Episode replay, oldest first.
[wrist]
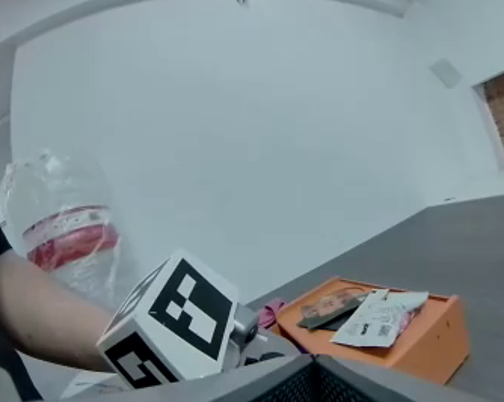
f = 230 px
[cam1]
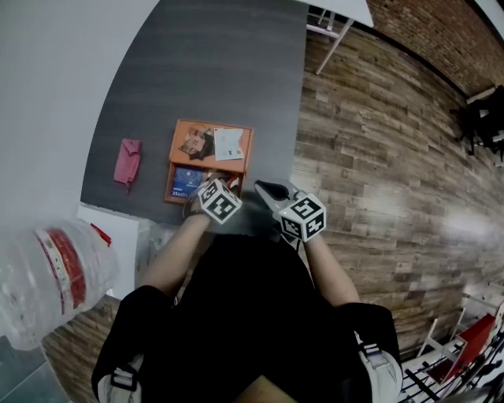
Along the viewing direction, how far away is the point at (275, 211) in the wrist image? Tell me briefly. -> Looks like 0.759 metres.
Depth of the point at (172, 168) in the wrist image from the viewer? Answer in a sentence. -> Its depth is about 0.732 metres.
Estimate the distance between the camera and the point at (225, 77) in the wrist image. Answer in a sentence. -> It's about 0.819 metres away.
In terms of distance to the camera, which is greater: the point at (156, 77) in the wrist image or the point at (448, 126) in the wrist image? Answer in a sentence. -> That's the point at (448, 126) in the wrist image.
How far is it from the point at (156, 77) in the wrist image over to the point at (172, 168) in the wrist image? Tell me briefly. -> 0.342 metres or so.
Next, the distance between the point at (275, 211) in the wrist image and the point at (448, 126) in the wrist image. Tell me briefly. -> Straight line: 1.206 metres.
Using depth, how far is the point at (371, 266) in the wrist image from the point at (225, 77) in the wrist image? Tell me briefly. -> About 0.797 metres apart.
